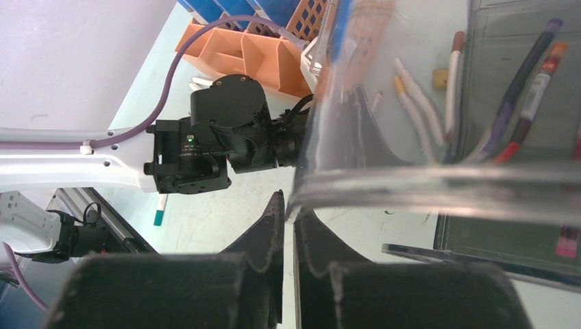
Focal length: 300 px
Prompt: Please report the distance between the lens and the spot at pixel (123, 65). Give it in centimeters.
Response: 82.8 cm

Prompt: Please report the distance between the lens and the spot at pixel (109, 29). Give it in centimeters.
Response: 77.0 cm

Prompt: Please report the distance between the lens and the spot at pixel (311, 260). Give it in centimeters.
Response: 6.7 cm

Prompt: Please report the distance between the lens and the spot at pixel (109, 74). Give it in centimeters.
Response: 80.8 cm

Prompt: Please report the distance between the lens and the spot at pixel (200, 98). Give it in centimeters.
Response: 26.3 cm

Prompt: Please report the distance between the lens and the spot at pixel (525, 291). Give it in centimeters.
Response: 29.1 cm

